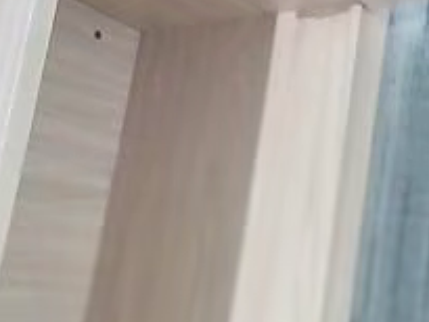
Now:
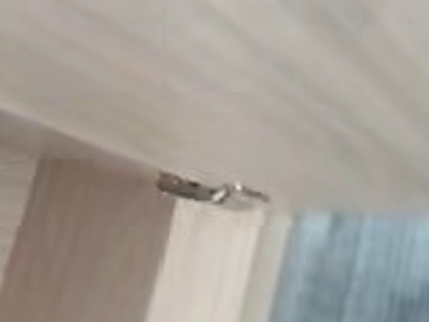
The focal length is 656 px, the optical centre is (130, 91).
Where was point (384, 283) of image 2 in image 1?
out of view
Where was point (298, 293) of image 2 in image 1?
[402, 85]
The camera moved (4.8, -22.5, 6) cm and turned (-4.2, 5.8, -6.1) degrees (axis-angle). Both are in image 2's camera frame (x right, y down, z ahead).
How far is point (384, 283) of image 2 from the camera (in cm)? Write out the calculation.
Same point in image 1: out of view, so can't triangulate
Estimated depth: about 59.8 cm
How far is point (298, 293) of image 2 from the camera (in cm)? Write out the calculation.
Same point in image 1: (402, 85)
Lens distortion: small
Without the rotation = (402, 85) rotated by (4.2, -5.8, 6.1) degrees = (329, 62)
Disparity in y = 62 - 293 = -231 px
Pixels from centre = 62 - 91 = -29 px
Depth = (focal length * move down - pixels from centre * move ahead) / disparity = (656 * (-22.5) - (-29) * 6) / (-231) = (-14760 - (-174)) / (-231) = -14586 / (-231) = 63.1 cm
